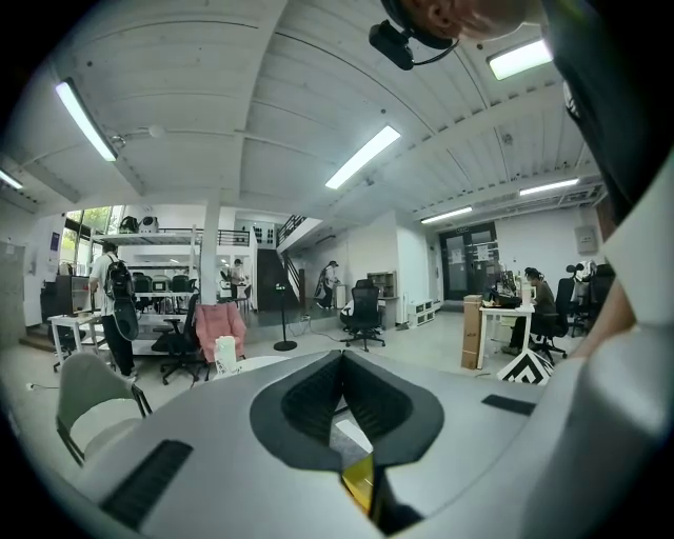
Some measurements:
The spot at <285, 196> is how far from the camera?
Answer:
295.8 centimetres
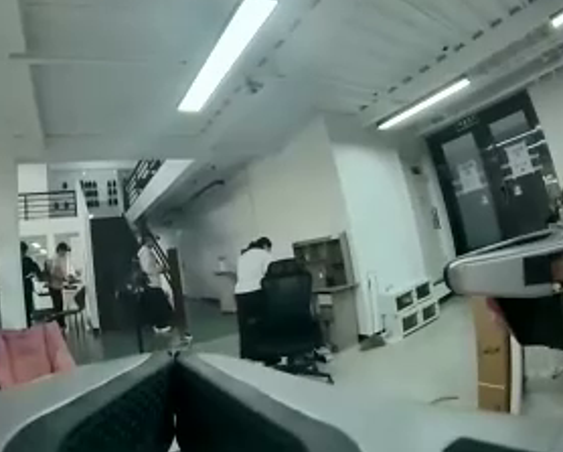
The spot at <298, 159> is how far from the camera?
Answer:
420.9 centimetres
